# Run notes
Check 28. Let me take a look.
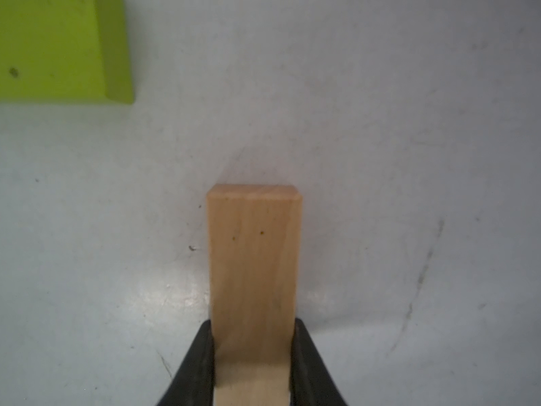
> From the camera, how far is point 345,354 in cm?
10.3cm, roughly.
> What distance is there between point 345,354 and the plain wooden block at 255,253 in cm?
6.7cm or so.
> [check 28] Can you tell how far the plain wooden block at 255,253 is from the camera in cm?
Approximately 7.3cm.
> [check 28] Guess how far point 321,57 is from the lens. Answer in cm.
It's roughly 7.2cm from the lens.
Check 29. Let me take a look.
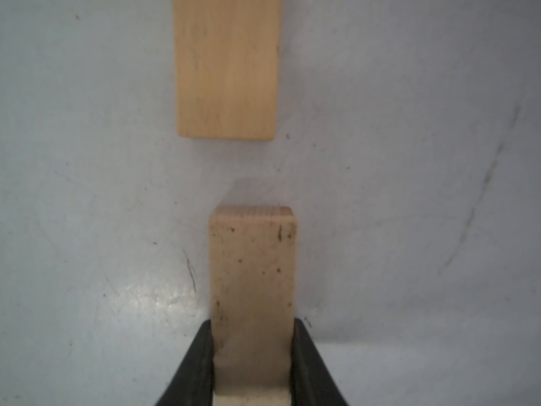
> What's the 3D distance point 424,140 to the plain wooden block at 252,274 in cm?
The distance is about 7.2cm.
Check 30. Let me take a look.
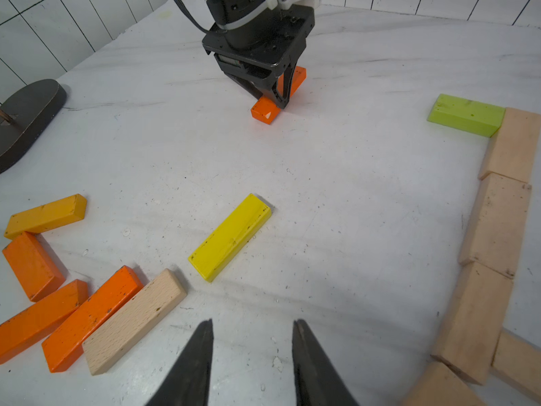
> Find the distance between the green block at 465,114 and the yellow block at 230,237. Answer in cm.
27.7cm
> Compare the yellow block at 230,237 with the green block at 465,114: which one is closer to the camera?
That would be the yellow block.
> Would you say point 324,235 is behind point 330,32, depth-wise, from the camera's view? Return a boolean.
false
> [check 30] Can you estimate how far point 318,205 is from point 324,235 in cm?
Somewhere around 3.2cm.
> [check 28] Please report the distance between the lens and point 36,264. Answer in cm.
The depth is 8.3cm.
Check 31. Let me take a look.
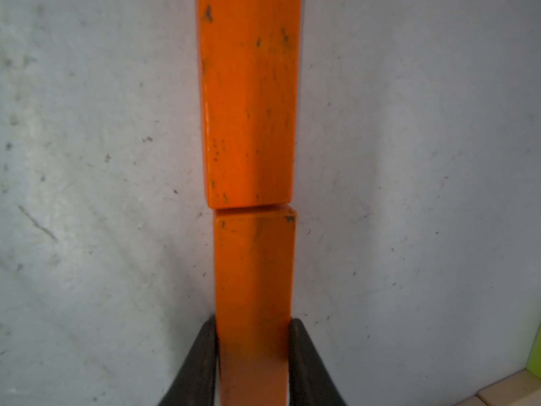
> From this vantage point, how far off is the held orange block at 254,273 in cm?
Looks like 7.9cm.
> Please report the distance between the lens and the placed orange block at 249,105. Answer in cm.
6.7cm.
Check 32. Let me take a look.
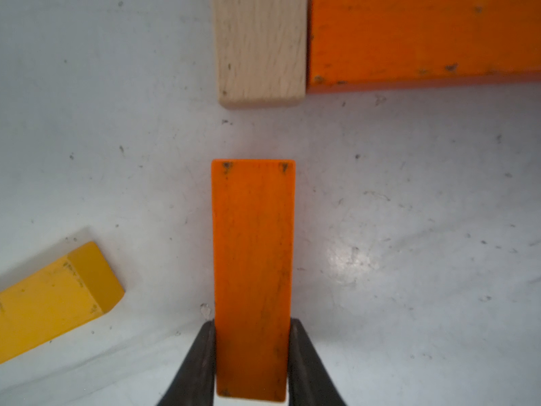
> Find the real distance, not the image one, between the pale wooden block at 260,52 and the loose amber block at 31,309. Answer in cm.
13.3cm
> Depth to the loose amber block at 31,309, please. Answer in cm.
Close to 9.0cm.
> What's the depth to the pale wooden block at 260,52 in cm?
It's about 7.0cm away.
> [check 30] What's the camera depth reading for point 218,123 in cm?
That's 31.9cm.
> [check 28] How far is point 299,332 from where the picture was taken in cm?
The depth is 8.4cm.
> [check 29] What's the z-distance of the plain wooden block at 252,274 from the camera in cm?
The plain wooden block at 252,274 sits about 7.4cm away.
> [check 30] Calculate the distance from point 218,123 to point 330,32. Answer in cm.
Looks like 25.6cm.
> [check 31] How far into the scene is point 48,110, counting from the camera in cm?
Maybe 5.9cm.
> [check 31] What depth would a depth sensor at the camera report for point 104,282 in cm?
It's 7.5cm away.
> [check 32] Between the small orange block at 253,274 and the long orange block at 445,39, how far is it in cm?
roughly 8.8cm
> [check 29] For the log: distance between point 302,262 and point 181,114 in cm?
My estimate is 6.5cm.
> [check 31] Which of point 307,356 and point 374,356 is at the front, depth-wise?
Point 307,356.
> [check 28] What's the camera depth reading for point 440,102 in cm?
Close to 7.8cm.
